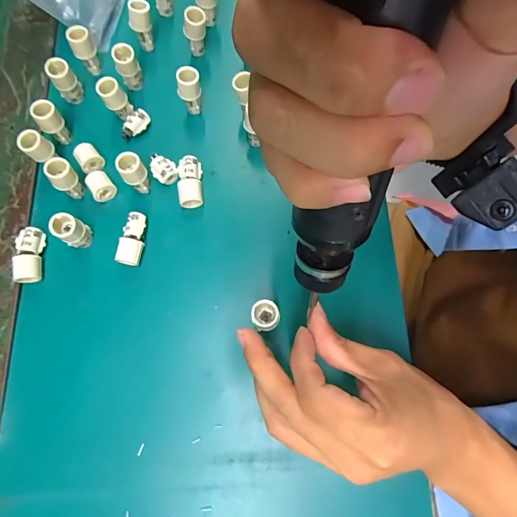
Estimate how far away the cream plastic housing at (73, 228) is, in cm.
29.3
